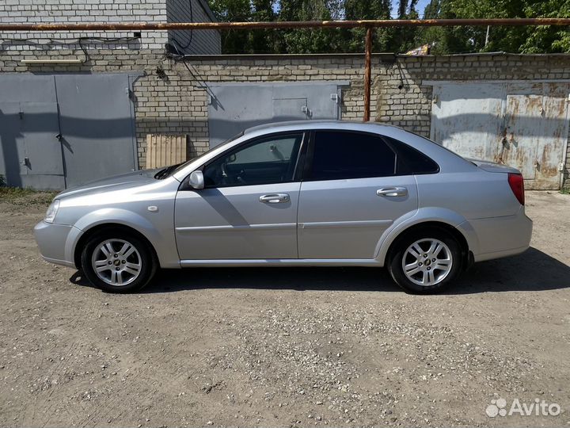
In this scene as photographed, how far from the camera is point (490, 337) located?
141 inches

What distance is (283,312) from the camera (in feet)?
13.2

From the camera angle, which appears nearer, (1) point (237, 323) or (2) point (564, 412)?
(2) point (564, 412)

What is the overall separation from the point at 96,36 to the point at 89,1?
2.73 ft

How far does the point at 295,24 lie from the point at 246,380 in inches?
245

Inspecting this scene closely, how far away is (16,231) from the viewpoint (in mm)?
6945

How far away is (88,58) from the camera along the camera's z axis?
937 centimetres

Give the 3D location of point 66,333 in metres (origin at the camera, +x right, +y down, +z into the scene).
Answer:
(-1.74, 0.95, 3.70)

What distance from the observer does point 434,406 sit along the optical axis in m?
2.75

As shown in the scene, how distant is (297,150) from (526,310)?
2493 mm

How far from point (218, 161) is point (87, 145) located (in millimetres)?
6398

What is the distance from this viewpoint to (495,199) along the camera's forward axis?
4.28 meters

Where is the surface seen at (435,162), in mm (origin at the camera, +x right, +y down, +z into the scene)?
(1411, -478, 4344)

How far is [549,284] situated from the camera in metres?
4.70

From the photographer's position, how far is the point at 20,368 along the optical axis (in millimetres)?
3189

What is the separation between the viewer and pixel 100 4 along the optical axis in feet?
31.1

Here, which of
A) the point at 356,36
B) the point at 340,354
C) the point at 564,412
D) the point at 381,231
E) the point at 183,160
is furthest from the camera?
the point at 356,36

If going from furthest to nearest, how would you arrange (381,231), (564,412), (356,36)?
(356,36)
(381,231)
(564,412)

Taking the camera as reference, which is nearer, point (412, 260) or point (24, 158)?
point (412, 260)

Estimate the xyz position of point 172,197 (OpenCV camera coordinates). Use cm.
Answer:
(-104, -15, 429)

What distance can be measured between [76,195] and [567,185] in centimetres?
943

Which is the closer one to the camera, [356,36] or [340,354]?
[340,354]

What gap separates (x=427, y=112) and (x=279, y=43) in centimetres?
2092
